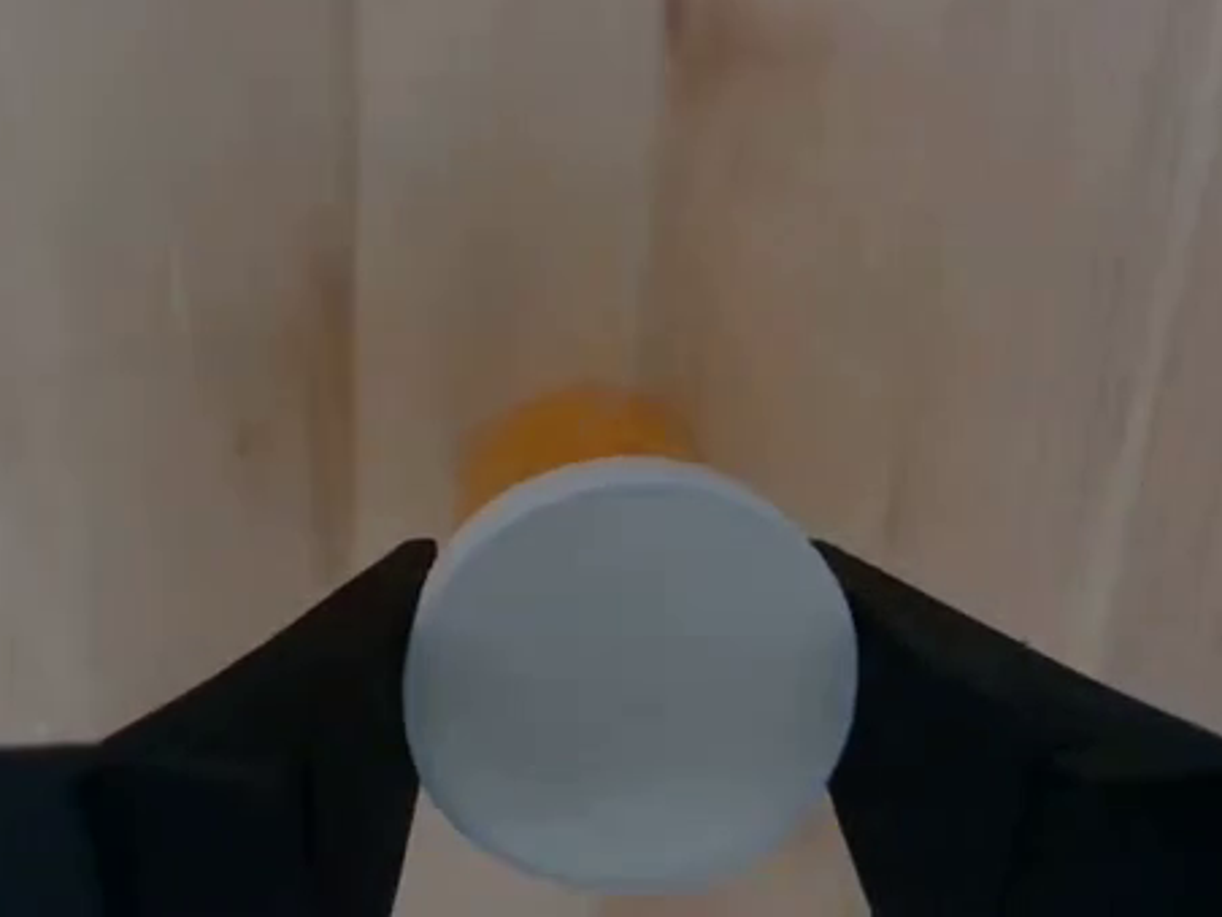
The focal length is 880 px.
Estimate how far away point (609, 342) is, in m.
0.145
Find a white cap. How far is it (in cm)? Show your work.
Pixel: (628, 674)
Opposite edges: (415, 631), (850, 718)
Apparent span = √((850 − 415)² + (718 − 631)²) = 444 px
Real span ≈ 4.2 cm
Distance = focal length × real span ÷ apparent span = 880 × 4.2 ÷ 444 = 8.3 cm
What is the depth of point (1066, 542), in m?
0.159
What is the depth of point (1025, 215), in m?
0.145
